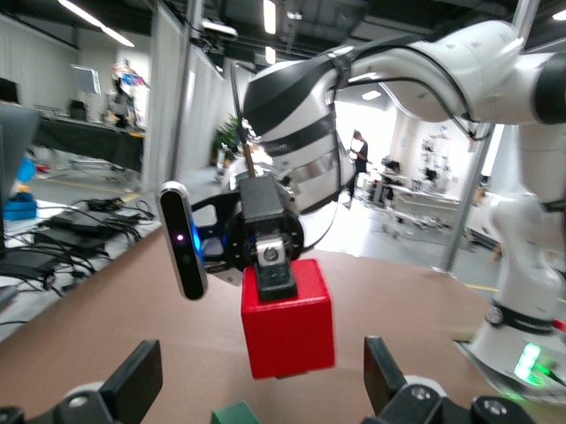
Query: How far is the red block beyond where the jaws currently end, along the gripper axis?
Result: about 9.2 cm
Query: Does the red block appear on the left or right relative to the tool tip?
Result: right
